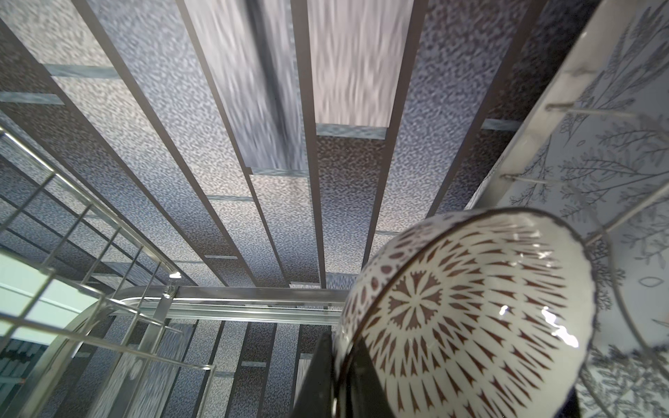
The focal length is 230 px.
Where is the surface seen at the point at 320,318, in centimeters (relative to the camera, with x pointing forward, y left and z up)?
(73.6, 5.3, -31.7)

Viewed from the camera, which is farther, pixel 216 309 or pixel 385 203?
pixel 216 309

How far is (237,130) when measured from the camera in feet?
0.887

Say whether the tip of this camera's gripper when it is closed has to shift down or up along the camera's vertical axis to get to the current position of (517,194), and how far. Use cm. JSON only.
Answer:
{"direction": "up", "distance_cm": 6.5}

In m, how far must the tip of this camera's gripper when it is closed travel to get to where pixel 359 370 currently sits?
0.024

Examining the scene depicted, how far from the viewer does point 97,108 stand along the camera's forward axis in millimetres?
259

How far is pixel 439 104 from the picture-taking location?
0.233 m

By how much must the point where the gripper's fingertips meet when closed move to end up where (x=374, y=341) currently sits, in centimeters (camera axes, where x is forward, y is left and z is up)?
(2.7, -1.8, -1.3)

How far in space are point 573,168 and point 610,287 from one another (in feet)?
0.242

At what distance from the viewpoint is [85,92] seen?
0.247m

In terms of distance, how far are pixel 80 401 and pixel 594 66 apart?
109.6cm

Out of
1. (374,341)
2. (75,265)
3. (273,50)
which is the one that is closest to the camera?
(374,341)

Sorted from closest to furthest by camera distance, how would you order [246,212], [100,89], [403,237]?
[403,237], [100,89], [246,212]

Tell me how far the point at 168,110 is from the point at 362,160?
225 millimetres

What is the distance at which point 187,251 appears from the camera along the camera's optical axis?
19.55 inches

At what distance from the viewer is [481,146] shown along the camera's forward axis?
0.866 ft

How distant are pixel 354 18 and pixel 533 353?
23.7 cm

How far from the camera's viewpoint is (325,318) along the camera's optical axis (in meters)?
0.737

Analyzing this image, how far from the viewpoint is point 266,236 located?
43.7 cm

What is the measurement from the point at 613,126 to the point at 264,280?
0.611 metres

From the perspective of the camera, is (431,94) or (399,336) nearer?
(399,336)

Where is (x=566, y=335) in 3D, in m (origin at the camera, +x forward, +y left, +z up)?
(0.111, -0.108, -0.055)

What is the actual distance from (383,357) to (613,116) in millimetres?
186

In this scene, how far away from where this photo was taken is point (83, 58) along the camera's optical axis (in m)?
0.221

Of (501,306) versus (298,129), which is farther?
(298,129)

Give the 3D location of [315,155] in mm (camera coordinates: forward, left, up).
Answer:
(291, 28, 64)

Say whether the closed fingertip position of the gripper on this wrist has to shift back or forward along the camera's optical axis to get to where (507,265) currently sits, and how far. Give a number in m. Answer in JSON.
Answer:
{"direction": "forward", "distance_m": 0.025}
